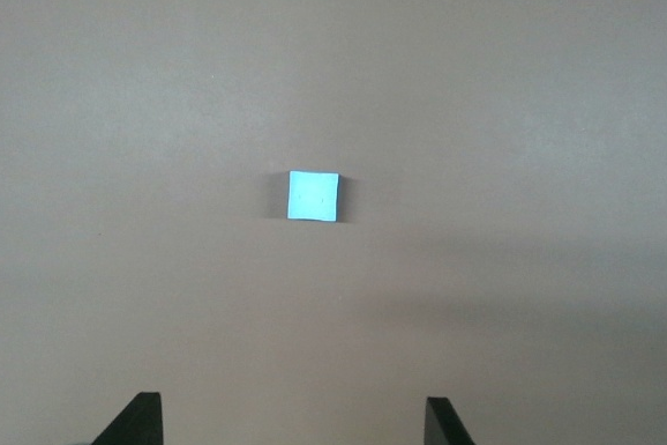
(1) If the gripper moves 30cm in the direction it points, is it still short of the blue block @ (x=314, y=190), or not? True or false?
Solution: true
